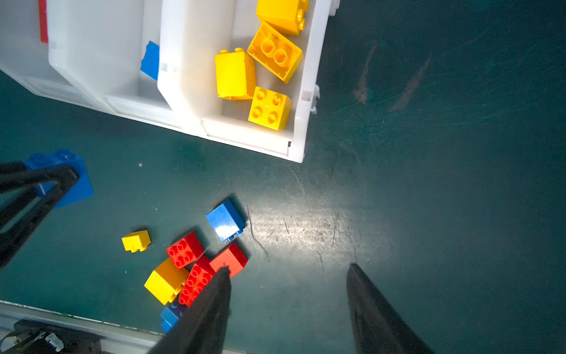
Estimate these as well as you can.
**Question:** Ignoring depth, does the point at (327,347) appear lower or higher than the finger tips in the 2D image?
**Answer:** lower

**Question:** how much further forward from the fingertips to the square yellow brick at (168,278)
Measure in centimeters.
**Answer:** 11.4 centimeters

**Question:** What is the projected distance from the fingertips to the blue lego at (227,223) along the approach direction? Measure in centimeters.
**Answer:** 13.3 centimeters

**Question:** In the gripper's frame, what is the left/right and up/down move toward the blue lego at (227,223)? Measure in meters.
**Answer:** left: 0.070 meters, then down: 0.078 meters

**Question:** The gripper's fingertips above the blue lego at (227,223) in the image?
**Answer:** no

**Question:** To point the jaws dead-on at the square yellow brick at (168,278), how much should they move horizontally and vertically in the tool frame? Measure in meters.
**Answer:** left: 0.154 meters, then down: 0.150 meters

